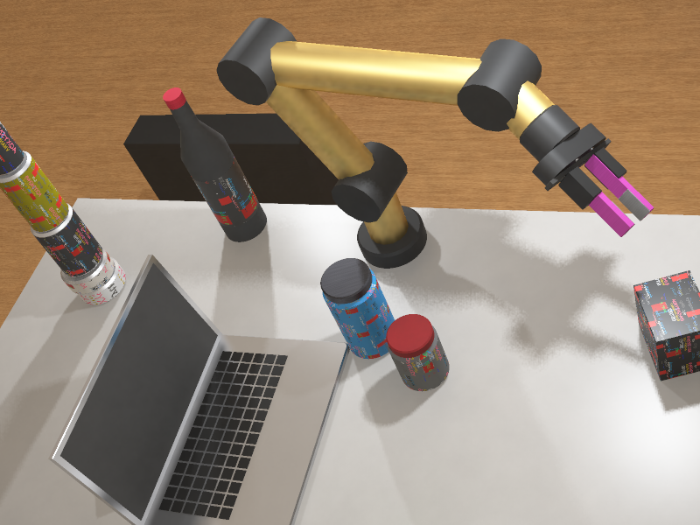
What's the range from the camera to the box at pixel (670, 323)? I need it in centimeters. approx. 122 centimetres
What's the range from the camera to the spot at (443, 379)? I need it in centimeters. approx. 137 centimetres
What's the range from the camera to the bottle at pixel (216, 172)? I need it in centimeters. approx. 156 centimetres
What's the range from the camera to the can at pixel (34, 196)? I need it in centimeters. approx. 150 centimetres
